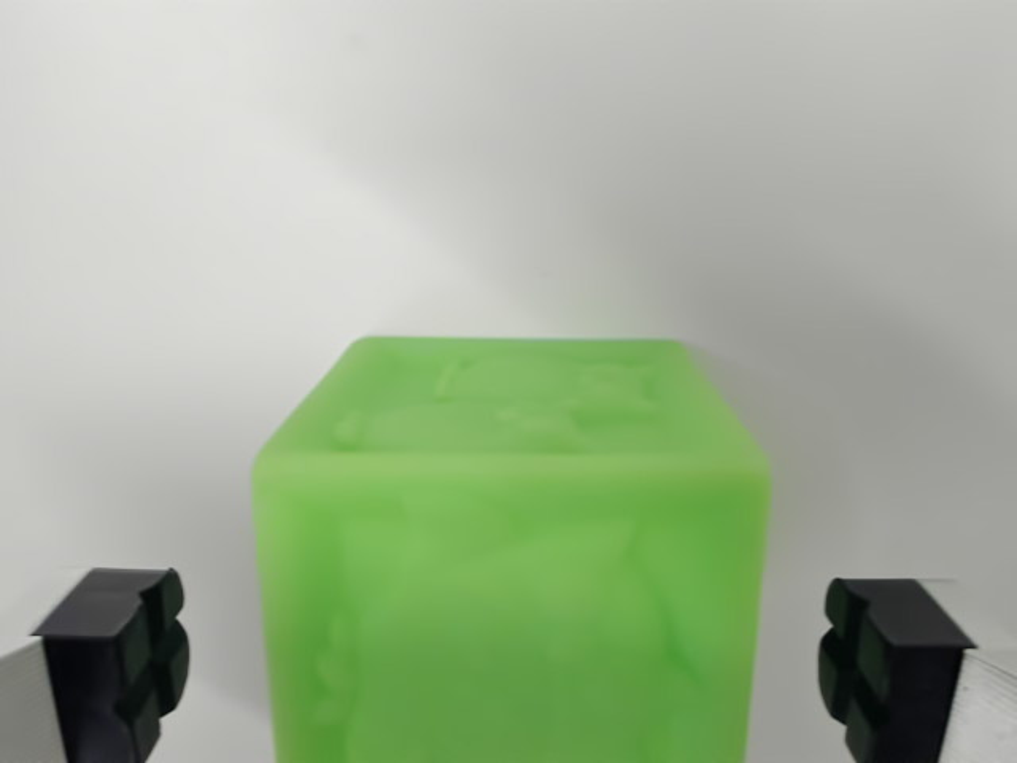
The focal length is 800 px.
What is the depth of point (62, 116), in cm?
12.1
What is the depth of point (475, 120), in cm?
12.1
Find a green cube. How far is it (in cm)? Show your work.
Location: (514, 528)
Edge pixels: (259, 550), (763, 550)
Apparent span = 763 - 259 = 504 px
Physical span ~ 5.5 cm
Depth = focal length * physical span / apparent span = 800 * 5.5 / 504 = 8.7 cm
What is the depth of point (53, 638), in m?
0.087
